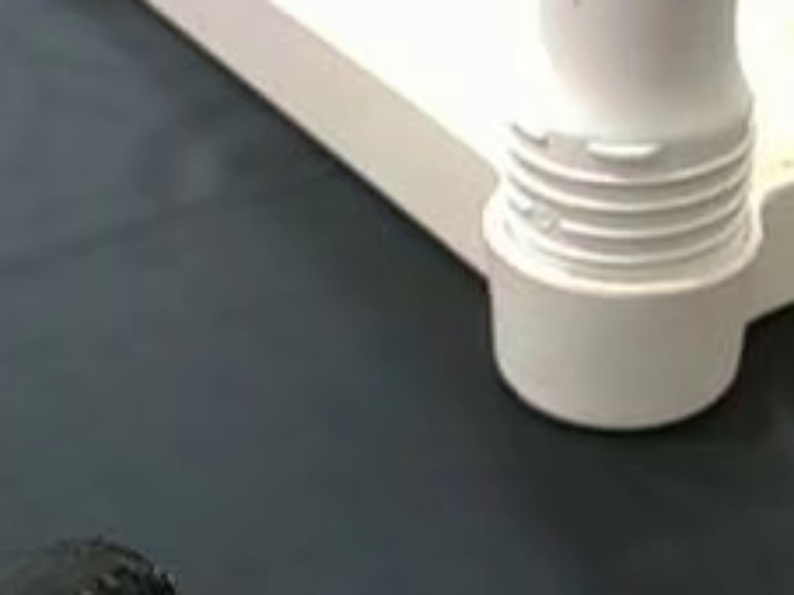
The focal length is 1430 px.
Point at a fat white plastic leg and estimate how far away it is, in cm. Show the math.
Position in the image: (624, 215)
Edge pixels: (528, 74), (750, 100)
Apparent size = √((750 - 528)² + (100 - 74)²) = 224 px
True size ≈ 4.0 cm
Distance from the camera = focal length × true size / apparent size = 1430 × 4.0 / 224 = 25.5 cm
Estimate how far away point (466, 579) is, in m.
0.24
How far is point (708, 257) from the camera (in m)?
0.26
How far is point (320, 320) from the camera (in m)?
0.31
